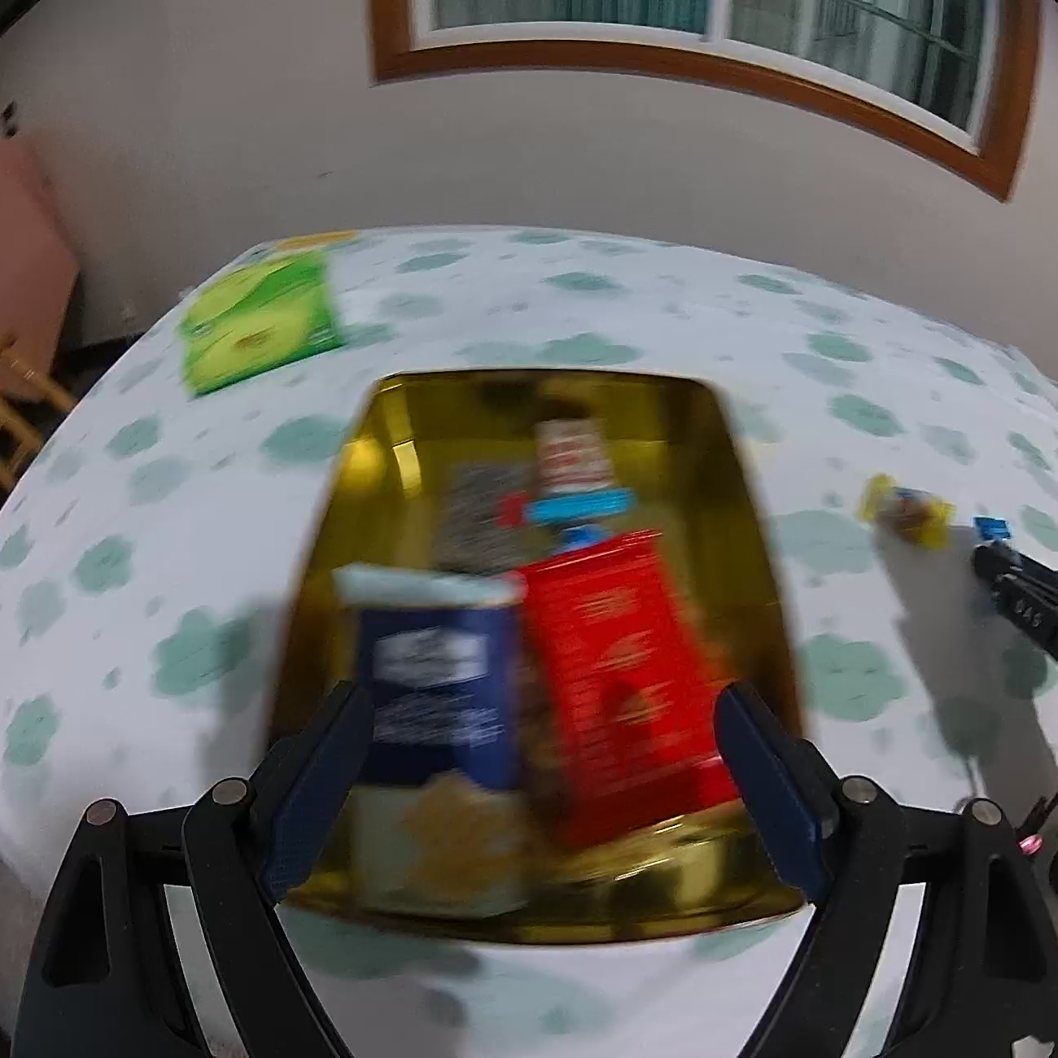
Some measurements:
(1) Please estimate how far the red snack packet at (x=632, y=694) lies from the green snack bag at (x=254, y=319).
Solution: approx. 0.354 metres
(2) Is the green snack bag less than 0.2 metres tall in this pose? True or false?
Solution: true
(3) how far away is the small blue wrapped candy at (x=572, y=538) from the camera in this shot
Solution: approx. 0.205 metres
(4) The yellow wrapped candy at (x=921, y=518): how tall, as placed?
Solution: approx. 0.023 metres
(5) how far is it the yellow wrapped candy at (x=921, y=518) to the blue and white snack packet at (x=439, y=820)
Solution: approx. 0.283 metres
